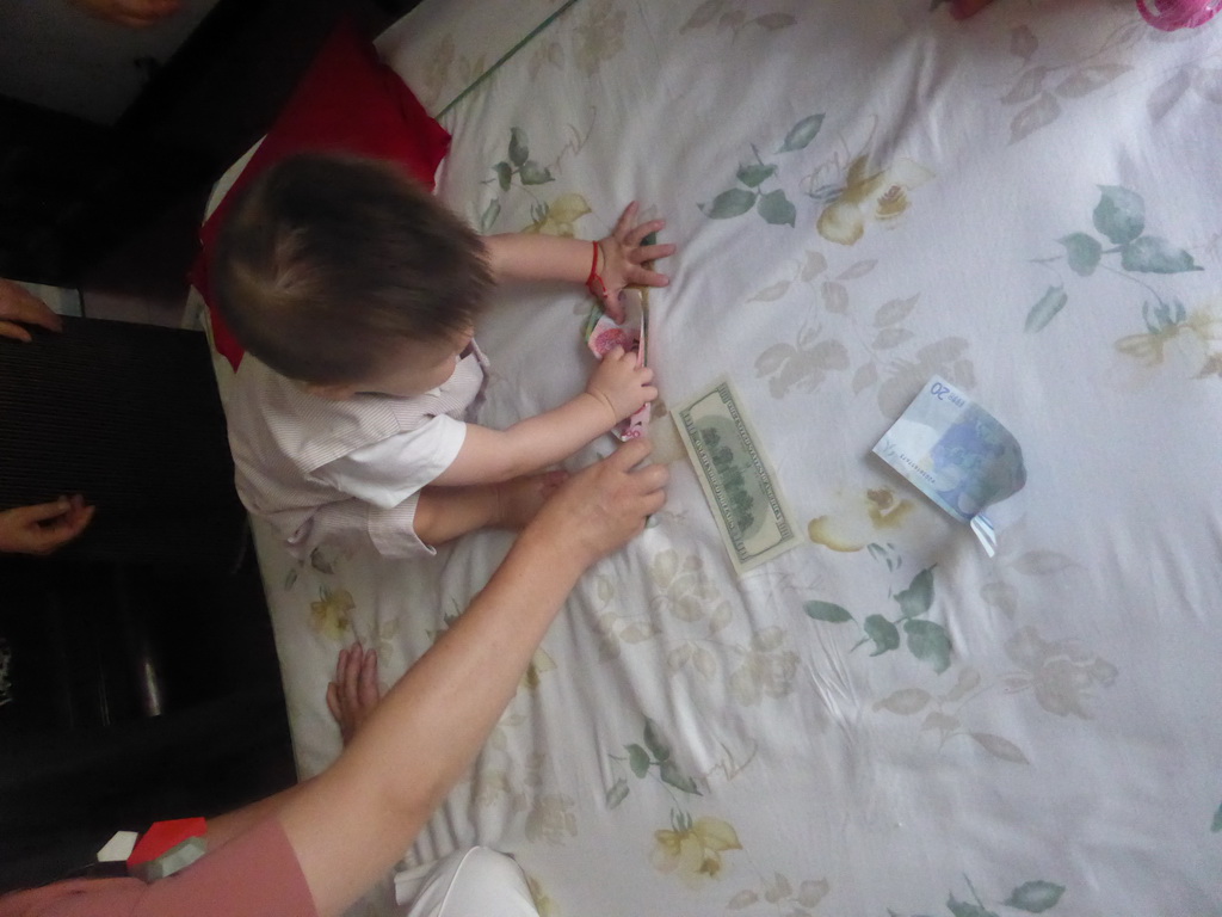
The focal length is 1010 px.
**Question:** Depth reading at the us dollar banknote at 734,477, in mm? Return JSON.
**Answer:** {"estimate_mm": 813}

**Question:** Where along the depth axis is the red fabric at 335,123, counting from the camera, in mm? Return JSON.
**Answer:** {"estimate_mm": 981}

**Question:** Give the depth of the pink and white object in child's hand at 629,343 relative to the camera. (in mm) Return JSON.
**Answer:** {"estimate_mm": 893}

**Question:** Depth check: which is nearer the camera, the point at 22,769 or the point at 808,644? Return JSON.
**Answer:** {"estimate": "point at 808,644"}

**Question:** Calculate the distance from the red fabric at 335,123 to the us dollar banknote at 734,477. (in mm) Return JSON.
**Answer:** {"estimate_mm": 527}

